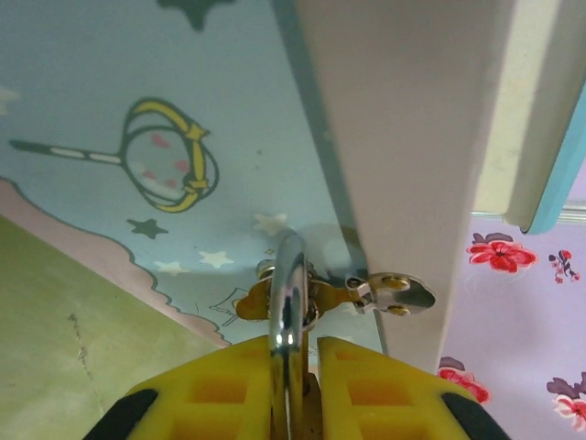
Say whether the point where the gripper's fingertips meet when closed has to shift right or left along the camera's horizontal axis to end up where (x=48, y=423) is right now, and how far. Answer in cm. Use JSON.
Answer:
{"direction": "left", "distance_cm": 6.5}

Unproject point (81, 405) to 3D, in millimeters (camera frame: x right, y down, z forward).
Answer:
(-61, 53, 102)

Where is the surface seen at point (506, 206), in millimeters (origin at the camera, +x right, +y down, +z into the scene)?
(183, -11, 306)

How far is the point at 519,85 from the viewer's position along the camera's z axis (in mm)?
233

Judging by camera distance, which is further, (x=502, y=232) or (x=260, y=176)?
(x=502, y=232)

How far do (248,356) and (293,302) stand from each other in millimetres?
26

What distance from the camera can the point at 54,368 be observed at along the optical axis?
0.309ft

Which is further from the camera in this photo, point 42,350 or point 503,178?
point 503,178

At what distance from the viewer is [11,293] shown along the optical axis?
0.083 m

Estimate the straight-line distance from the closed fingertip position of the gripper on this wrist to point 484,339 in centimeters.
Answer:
66.5

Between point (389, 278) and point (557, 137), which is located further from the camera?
point (557, 137)

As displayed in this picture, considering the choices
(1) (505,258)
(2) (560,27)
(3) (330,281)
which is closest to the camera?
(3) (330,281)

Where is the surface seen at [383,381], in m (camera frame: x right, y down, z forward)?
(0.018, 0.032, 0.070)

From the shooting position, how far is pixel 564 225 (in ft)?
2.305

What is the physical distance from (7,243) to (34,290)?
0.014m

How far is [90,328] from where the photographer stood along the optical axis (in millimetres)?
103

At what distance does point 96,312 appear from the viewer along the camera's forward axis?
0.345 feet

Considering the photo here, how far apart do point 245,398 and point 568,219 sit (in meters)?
0.839

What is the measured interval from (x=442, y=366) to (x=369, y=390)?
654 mm

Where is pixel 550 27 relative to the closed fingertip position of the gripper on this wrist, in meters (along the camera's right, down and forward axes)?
(0.144, -0.138, 0.105)

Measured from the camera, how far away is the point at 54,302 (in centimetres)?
9.3

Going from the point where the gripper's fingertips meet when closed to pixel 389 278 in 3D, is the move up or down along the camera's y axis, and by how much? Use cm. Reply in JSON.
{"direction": "up", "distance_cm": 1.8}

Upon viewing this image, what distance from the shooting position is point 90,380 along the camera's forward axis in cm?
10.4

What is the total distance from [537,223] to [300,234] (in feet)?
0.998

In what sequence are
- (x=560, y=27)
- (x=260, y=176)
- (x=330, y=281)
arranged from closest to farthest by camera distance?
1. (x=260, y=176)
2. (x=330, y=281)
3. (x=560, y=27)

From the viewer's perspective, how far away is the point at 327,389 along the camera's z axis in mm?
66

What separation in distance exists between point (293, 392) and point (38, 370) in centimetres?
7.0
